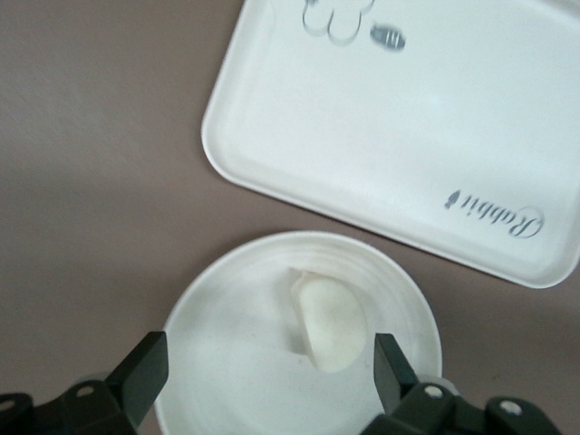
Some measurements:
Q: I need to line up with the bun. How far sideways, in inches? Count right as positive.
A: 1.3
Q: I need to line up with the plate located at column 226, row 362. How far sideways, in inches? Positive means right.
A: -1.5
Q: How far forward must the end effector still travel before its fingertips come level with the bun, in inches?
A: 2.3
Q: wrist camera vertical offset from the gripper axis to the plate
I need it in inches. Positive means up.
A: -1.8
